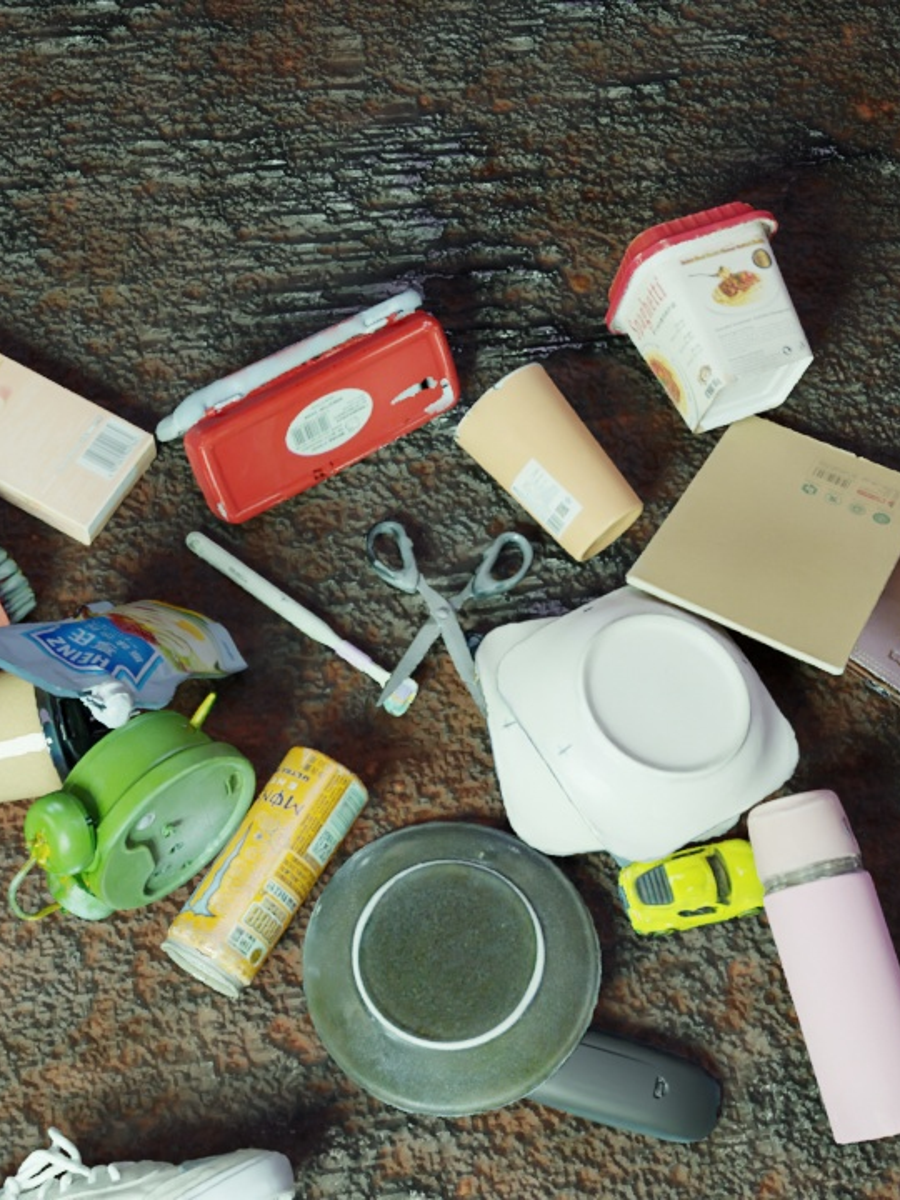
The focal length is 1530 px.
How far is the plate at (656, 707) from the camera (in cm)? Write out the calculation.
Edge pixels: (487, 726), (792, 726)
Actual size across the line of sight: about 18.9 cm
Size in pixels = 792 - 487 = 305 px
Depth = focal length * actual size / size in pixels = 1530 * 18.9 / 305 = 94.8 cm
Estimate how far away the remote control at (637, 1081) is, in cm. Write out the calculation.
Edge pixels: (554, 1071), (717, 1121)
Actual size across the line of sight: about 10.0 cm
Size in pixels = sqrt((717 - 554)^2 + (1121 - 1071)^2) = 170 px
Depth = focal length * actual size / size in pixels = 1530 * 10.0 / 170 = 90.0 cm
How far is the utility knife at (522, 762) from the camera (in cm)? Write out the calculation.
Edge pixels: (505, 624), (560, 856)
Actual size across the line of sight: about 15.2 cm
Size in pixels = sqrt((560 - 505)^2 + (856 - 624)^2) = 238 px
Depth = focal length * actual size / size in pixels = 1530 * 15.2 / 238 = 97.7 cm
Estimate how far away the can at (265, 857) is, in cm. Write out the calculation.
Edge pixels: (335, 760), (193, 977)
Actual size across the line of sight: about 15.5 cm
Size in pixels = sqrt((335 - 193)^2 + (977 - 760)^2) = 259 px
Depth = focal length * actual size / size in pixels = 1530 * 15.5 / 259 = 91.6 cm
